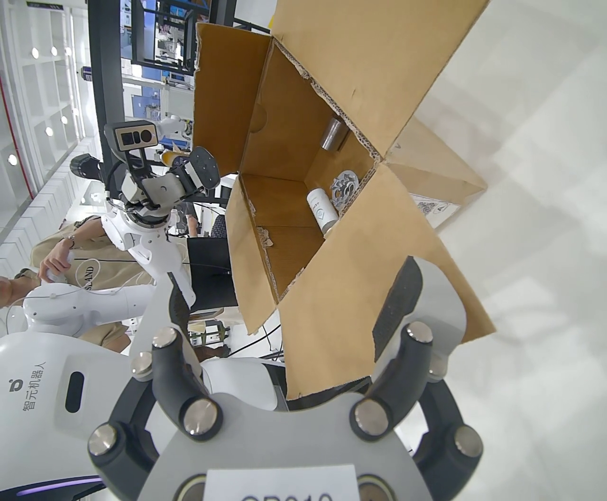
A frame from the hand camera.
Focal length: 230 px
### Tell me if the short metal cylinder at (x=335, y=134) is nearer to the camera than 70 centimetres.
Yes.

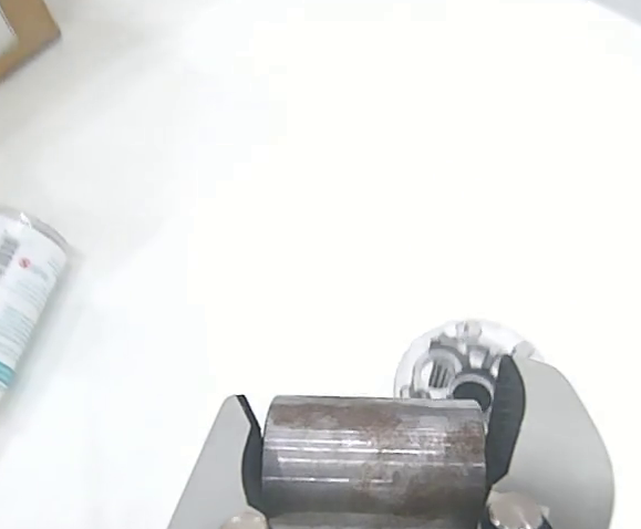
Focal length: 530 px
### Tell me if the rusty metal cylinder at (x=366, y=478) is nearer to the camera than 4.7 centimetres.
No.

